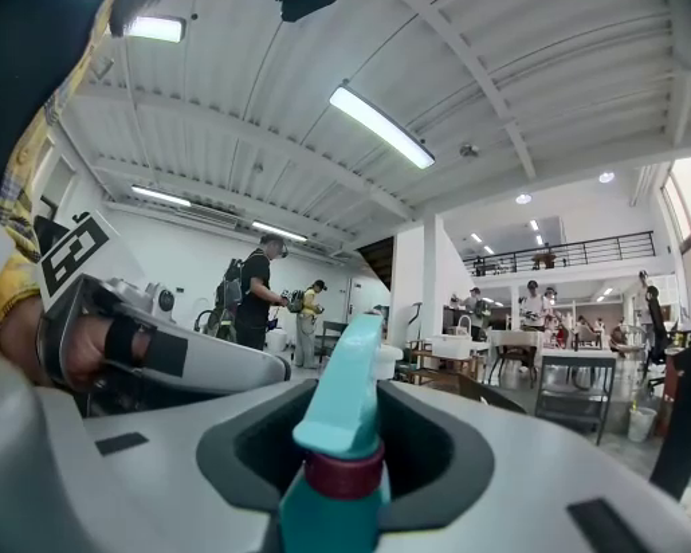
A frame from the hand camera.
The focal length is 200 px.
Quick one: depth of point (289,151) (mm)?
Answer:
~2081 mm
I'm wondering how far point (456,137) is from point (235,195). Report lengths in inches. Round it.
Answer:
~135 in
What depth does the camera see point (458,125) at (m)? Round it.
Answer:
~1.57 m
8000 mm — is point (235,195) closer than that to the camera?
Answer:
yes
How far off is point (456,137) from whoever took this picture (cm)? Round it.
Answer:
~172 cm
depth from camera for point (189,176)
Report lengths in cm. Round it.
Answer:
~267 cm
